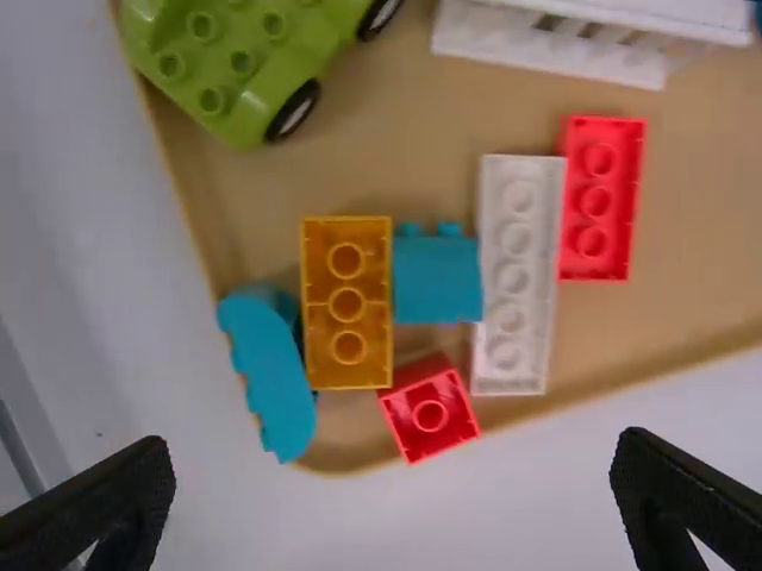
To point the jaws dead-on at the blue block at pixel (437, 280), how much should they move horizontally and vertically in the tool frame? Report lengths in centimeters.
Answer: 1.6 cm right / 0.3 cm up
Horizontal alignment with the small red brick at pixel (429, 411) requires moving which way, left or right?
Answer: right
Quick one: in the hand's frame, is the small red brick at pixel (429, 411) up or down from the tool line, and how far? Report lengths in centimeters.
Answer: 5.3 cm down
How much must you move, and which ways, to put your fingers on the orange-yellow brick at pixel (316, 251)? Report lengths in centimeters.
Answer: 2.8 cm left / 1.1 cm up / 8.8 cm forward
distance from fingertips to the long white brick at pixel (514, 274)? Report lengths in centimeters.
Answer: roughly 11.0 cm
